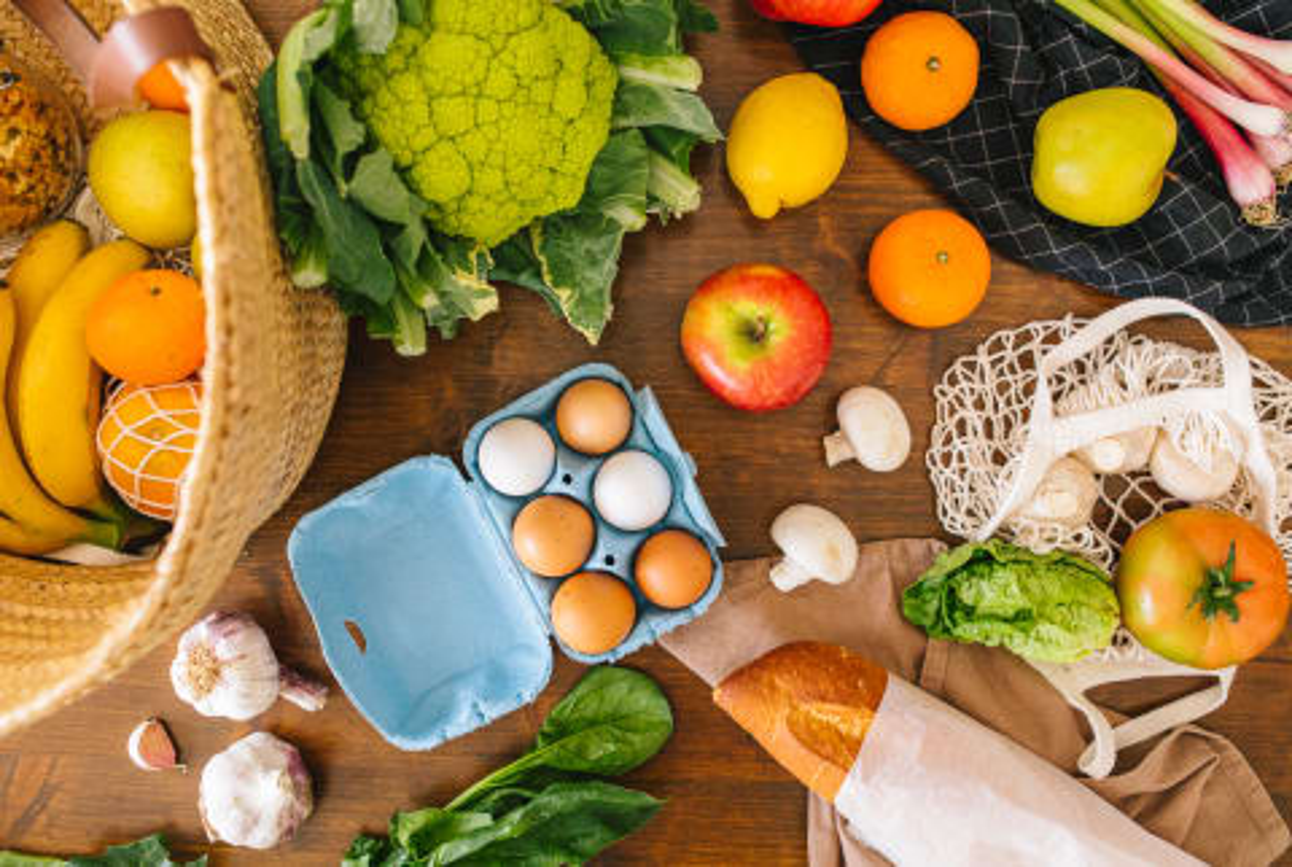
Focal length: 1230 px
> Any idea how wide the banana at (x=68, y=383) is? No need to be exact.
4 centimeters
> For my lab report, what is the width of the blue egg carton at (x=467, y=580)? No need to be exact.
15 centimeters
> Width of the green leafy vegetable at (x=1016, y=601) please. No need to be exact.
6 centimeters
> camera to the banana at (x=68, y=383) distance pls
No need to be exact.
61 centimeters
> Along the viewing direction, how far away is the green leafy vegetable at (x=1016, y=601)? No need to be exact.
69 centimeters
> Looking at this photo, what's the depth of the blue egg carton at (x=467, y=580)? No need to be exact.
71 centimeters
